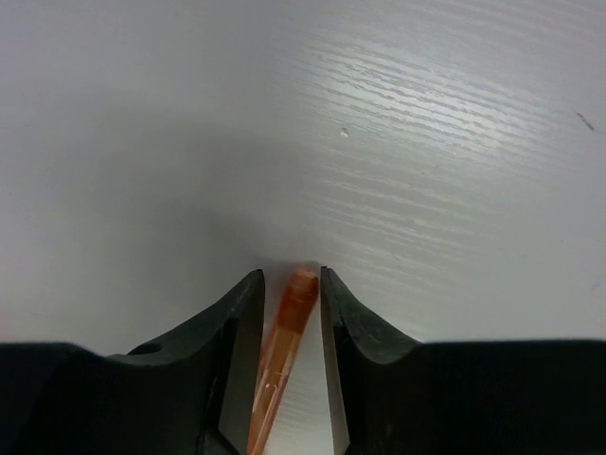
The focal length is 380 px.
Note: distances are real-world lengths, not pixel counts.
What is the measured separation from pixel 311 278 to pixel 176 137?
0.242 ft

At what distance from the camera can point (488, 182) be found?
14.5cm

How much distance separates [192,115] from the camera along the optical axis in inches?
5.32

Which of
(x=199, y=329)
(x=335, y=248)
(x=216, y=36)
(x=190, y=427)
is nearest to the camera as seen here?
(x=190, y=427)

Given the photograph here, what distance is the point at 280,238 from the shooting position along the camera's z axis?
0.148m

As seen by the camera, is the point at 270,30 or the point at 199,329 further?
the point at 270,30

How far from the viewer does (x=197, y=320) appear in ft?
0.308

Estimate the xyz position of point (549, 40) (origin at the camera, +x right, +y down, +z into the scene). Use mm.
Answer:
(88, -68, 133)

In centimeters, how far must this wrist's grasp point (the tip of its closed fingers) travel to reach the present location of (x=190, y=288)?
4.1

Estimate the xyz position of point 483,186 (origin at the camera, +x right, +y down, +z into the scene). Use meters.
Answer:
(0.070, -0.017, 0.145)

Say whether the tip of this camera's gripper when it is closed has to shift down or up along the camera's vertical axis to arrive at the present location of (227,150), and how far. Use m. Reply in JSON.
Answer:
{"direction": "up", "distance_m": 0.049}

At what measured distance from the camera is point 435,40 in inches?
5.18

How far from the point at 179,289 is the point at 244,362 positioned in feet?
0.201

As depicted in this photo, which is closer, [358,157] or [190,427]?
[190,427]

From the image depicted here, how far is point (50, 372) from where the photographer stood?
0.107 feet

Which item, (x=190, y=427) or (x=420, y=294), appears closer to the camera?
(x=190, y=427)

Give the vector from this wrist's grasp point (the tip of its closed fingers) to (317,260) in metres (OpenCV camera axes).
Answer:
(0.010, -0.007, 0.001)

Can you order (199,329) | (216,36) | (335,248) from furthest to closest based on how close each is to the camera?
(335,248), (216,36), (199,329)

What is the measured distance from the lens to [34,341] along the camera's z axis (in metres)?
0.160

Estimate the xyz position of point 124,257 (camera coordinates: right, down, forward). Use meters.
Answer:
(-0.071, 0.011, 0.147)

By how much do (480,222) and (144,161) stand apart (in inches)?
5.20

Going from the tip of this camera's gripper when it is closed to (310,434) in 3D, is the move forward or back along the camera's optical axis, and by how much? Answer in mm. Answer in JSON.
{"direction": "forward", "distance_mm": 22}

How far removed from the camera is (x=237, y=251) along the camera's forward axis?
0.487 ft

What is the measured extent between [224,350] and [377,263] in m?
0.085

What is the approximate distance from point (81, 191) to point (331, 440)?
15.2 centimetres

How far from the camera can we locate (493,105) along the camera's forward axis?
0.452 feet

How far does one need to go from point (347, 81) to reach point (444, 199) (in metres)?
0.058
